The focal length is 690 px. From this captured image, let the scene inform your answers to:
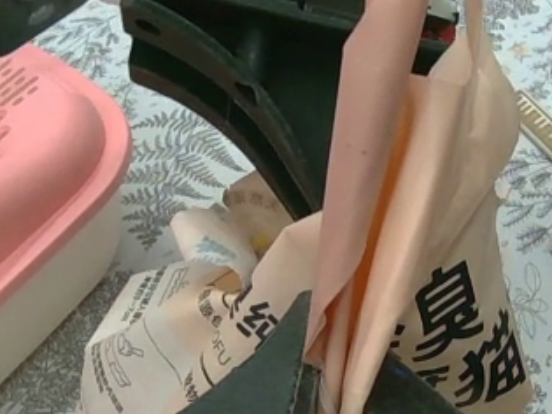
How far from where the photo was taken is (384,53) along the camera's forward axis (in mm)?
83

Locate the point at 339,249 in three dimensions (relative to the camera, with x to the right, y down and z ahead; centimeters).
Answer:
(0.8, 0.6, 8.9)

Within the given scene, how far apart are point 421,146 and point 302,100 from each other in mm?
116

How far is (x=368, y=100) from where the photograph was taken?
3.33 inches

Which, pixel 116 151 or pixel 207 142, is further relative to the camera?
pixel 207 142

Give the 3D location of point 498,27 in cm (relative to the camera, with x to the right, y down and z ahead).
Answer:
(17.5, -14.1, 53.0)

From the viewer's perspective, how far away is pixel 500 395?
0.549 feet

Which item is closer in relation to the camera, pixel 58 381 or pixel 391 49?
pixel 391 49

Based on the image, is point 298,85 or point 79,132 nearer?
point 298,85

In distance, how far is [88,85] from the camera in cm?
39.3

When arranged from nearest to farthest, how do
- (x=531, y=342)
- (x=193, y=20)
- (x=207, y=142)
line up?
(x=193, y=20)
(x=531, y=342)
(x=207, y=142)

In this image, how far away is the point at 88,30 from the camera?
0.583m

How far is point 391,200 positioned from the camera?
0.090 m

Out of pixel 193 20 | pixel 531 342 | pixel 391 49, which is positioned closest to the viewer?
pixel 391 49

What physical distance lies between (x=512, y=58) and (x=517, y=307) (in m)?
0.221

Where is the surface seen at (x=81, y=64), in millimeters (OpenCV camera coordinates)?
(-150, -111, 555)

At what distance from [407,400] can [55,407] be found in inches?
12.34

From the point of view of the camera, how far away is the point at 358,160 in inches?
3.40

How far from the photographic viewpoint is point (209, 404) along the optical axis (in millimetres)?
88

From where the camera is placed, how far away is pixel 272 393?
0.091 m

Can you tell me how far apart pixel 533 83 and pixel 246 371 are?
44.2 cm

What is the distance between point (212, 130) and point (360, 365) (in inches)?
16.10

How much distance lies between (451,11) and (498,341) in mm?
100
